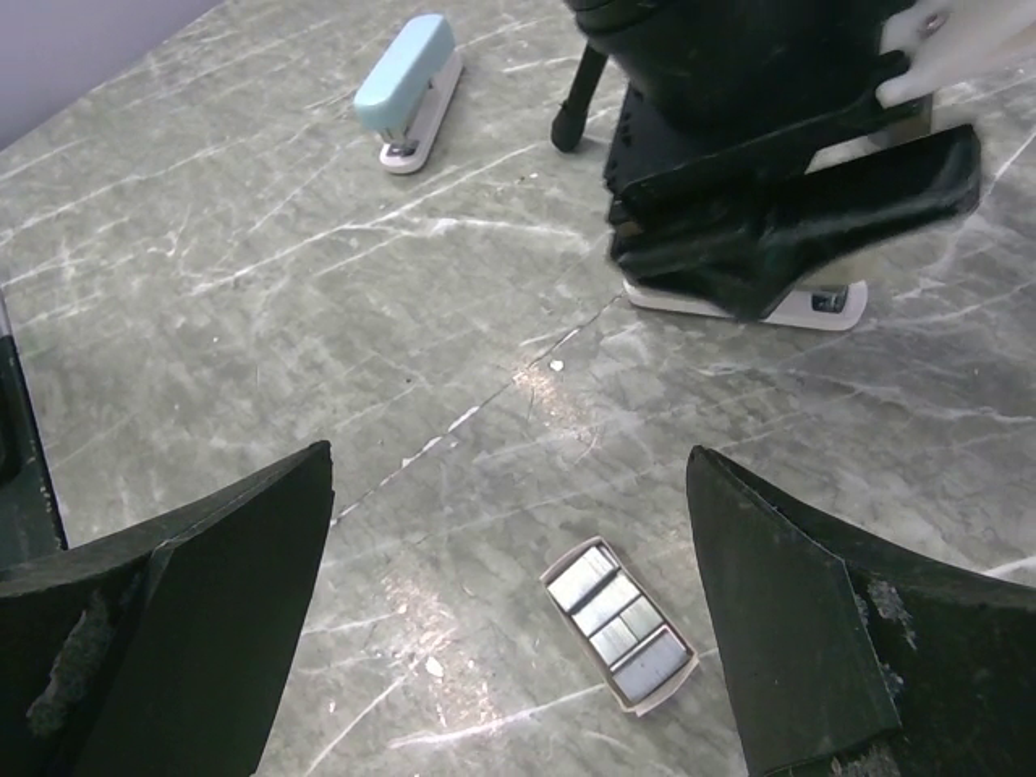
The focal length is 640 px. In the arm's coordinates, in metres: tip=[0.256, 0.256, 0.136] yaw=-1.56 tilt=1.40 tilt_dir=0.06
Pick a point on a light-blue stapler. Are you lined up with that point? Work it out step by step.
Light-blue stapler: pixel (405, 96)
Where the gripper would land, going straight down: (594, 576)
Offset right in the image ≈ -0.091 m
Offset up in the image ≈ 0.267 m
Image right, in the arm's axes = (cos(yaw), sin(yaw)) = (cos(-1.56), sin(-1.56)) = (0.011, -1.000)
Image up, in the arm's axes = (-sin(yaw), cos(yaw)) = (1.000, 0.011)
Move = offset right × image right + offset up × image up = -0.091 × (0.011, -1.000) + 0.267 × (1.000, 0.011) = (0.266, 0.094) m
New position = tip + move = (0.256, 0.256) + (0.266, 0.094) = (0.522, 0.350) m
Distance to move = √(0.266² + 0.094²) = 0.282 m
Lined up (within 0.02 m)? 0.282 ≥ 0.02, so no
